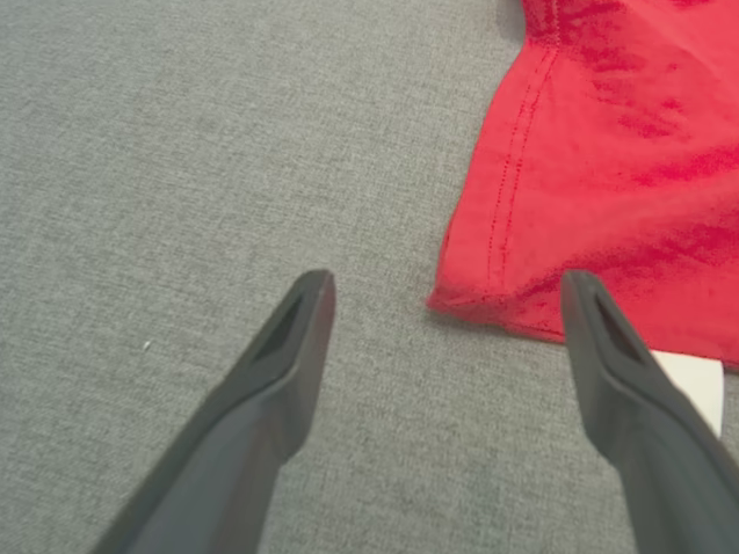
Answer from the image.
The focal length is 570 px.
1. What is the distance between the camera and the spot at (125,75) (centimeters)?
22.6 centimeters.
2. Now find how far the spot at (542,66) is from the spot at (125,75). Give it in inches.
6.7 inches.
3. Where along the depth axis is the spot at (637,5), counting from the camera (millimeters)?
235 millimeters.
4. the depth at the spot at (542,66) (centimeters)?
23.7 centimeters.
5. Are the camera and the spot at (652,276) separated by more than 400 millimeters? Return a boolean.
False
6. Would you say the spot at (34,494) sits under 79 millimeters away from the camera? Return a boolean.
False
